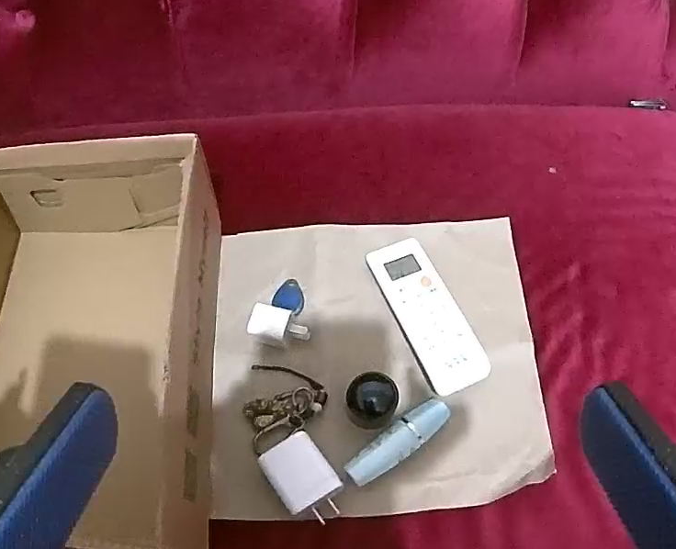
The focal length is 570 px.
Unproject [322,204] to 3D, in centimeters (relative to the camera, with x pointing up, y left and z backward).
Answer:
(6.4, 1.4, -51.8)

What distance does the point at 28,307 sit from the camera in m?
0.46

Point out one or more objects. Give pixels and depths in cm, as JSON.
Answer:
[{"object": "remote", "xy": [428, 315], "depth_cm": 44.1}]

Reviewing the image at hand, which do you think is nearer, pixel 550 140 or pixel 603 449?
pixel 603 449

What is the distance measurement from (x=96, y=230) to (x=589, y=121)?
0.53 m

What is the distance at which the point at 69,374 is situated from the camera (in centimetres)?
43.2

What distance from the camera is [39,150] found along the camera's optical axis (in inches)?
16.00

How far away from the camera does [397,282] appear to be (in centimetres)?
46.0

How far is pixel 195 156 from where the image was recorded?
399mm

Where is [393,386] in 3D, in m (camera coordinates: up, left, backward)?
(-0.081, -0.040, -0.402)

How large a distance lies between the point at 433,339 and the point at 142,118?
0.40 meters

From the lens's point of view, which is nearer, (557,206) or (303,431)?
(303,431)

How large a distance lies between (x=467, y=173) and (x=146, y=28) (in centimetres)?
35.2

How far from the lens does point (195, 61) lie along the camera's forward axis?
21.26 inches

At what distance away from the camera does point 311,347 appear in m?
0.45

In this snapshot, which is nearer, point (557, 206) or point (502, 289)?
point (502, 289)

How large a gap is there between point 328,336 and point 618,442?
367mm

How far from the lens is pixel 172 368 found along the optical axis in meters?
0.33
